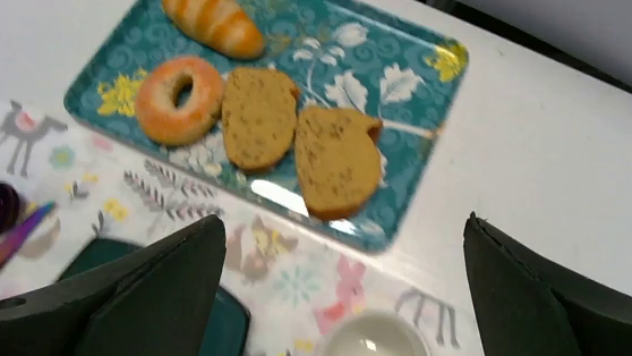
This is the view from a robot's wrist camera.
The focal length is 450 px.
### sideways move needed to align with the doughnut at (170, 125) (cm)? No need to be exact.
18 cm left

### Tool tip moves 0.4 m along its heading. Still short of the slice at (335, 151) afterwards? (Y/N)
N

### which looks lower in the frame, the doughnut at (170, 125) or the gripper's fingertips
the gripper's fingertips

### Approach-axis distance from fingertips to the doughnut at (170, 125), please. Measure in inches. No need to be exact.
9 in

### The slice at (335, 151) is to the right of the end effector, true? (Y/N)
N

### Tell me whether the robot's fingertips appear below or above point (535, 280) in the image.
above

